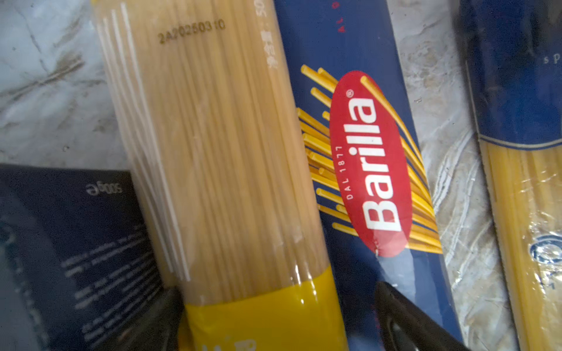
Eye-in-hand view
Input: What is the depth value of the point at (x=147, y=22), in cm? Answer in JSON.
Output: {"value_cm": 7.5}
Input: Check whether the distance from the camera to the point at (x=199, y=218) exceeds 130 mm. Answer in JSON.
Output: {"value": false}
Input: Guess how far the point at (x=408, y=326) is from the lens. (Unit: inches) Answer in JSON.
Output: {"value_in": 2.8}
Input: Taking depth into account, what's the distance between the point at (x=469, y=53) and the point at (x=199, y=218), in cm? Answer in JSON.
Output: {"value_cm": 17.6}
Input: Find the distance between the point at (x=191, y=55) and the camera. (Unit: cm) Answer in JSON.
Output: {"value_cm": 7.5}
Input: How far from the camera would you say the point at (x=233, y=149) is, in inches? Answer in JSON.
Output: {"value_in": 3.0}
